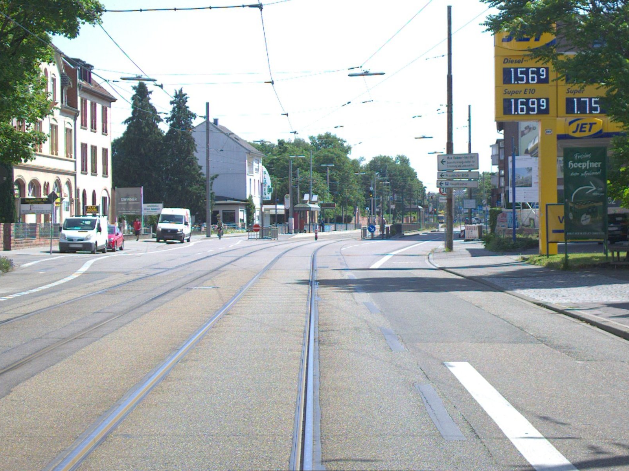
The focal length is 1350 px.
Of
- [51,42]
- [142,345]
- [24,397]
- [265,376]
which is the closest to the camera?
[24,397]

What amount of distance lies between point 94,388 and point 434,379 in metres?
3.26

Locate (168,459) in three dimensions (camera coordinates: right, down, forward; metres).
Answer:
(-0.96, 1.46, 8.86)

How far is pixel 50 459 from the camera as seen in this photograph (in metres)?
8.78

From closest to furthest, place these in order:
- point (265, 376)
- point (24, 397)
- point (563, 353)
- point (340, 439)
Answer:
point (340, 439) < point (24, 397) < point (265, 376) < point (563, 353)

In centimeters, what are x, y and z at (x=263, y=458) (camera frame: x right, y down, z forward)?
(-33, 143, 868)

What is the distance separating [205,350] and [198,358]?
1.12 m

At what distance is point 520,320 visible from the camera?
20.1 metres

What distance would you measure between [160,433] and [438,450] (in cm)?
210

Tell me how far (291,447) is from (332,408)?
194cm

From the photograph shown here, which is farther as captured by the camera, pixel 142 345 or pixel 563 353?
pixel 142 345

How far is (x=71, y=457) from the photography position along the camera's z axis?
8842 mm

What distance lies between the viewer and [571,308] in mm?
22614

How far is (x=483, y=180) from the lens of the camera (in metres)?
60.8

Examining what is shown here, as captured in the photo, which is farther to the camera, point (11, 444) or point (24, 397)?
point (24, 397)

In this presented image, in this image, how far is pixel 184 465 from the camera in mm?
8439

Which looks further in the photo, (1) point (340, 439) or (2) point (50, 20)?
(2) point (50, 20)

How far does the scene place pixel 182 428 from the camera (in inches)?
393

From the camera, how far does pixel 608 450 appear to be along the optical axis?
9011mm

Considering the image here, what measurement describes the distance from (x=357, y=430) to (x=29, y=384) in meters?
4.43

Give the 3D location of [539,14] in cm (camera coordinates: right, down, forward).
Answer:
(548, -536, 3276)

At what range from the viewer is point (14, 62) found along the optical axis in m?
34.3

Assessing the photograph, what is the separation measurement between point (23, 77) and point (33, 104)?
3.19 ft
